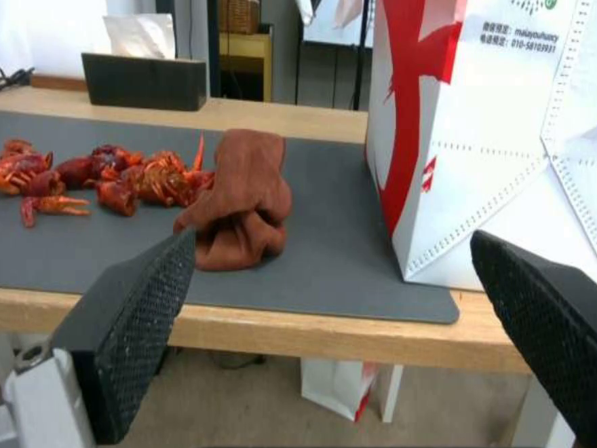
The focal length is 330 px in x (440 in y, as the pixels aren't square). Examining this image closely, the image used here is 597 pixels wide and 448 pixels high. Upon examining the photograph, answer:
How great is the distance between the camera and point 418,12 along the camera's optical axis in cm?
27.6

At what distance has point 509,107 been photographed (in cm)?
23.4

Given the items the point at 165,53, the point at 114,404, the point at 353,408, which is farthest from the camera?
the point at 353,408

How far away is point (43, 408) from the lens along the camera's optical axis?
63 millimetres

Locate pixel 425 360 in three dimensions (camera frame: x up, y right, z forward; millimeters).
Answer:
(-74, 92, 238)

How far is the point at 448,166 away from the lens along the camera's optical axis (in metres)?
0.256

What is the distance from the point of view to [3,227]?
307mm

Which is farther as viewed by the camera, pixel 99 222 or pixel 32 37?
pixel 32 37

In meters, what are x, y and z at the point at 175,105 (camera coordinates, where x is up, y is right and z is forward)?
(0.192, -0.265, 0.719)

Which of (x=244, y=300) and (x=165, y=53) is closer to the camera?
(x=244, y=300)

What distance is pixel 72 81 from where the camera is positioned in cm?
79.8

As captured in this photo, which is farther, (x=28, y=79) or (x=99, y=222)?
(x=28, y=79)

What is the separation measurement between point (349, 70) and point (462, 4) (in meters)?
2.525

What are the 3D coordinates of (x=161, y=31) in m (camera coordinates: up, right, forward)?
(0.303, -0.286, 0.697)

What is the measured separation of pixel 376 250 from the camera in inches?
12.49

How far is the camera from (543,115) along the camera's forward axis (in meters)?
0.232

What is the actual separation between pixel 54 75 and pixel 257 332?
0.896 meters

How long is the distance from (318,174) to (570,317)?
15.55 inches

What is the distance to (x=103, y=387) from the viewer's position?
0.072 meters

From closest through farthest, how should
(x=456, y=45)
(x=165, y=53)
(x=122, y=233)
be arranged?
1. (x=456, y=45)
2. (x=122, y=233)
3. (x=165, y=53)

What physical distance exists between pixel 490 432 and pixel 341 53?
212.9cm

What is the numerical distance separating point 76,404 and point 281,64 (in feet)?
9.084

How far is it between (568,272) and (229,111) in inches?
28.84
